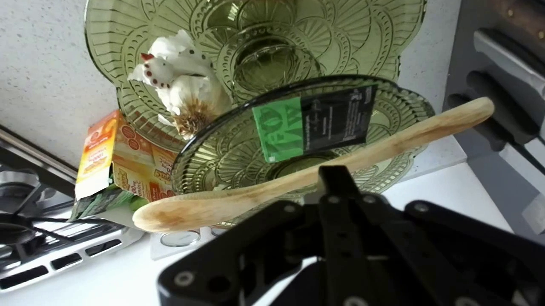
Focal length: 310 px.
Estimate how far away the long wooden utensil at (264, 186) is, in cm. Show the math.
Real size: about 29.1 cm
Edge pixels: (138, 227), (490, 115)
Apparent size = sqrt((490 - 138)^2 + (227 - 115)^2) = 369 px
Distance = focal length * real size / apparent size = 310 * 29.1 / 369 = 24.4 cm
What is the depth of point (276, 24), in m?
0.28
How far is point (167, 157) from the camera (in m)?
0.51
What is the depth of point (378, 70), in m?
0.35
